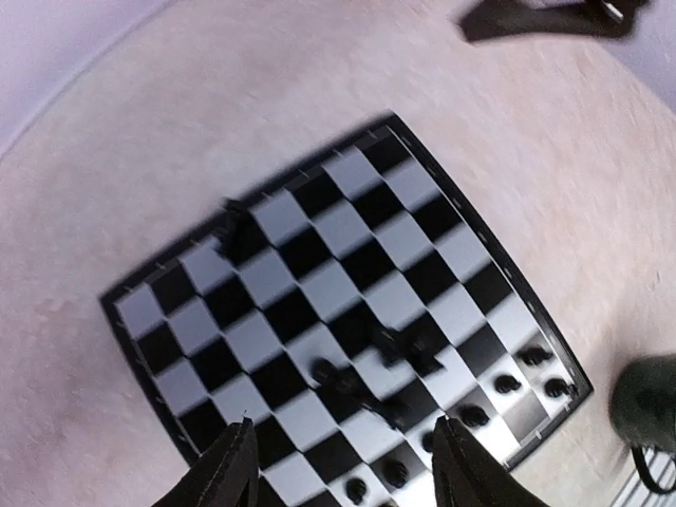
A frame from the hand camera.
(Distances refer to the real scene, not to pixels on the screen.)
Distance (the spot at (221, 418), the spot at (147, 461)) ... 8 cm
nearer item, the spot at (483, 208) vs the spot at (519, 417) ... the spot at (519, 417)
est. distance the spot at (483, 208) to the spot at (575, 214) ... 9 cm
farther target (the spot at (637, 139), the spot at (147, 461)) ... the spot at (637, 139)
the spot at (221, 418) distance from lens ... 23 cm
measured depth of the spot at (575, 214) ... 29 cm
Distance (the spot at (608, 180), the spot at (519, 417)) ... 25 cm
